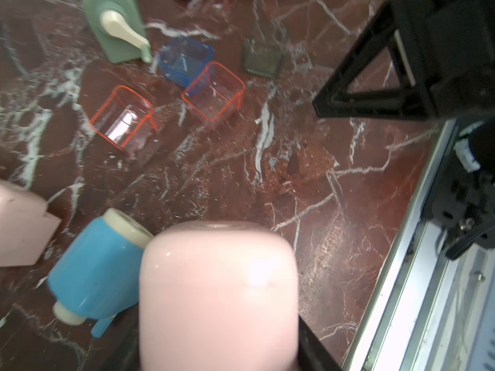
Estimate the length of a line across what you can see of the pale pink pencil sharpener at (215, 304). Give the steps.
True size: about 5.4 cm
Opposite edges: (139, 304), (297, 304)
Apparent size = 297 - 139 = 158 px
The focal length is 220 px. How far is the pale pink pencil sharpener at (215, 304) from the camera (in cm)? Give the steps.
Distance = focal length * true size / apparent size = 220 * 5.4 / 158 = 7.5 cm
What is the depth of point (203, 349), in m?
0.069
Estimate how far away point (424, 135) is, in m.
0.273
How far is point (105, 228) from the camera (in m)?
0.164
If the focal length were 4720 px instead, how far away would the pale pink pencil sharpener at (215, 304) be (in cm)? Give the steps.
Distance = focal length * true size / apparent size = 4720 * 5.4 / 158 = 161.3 cm
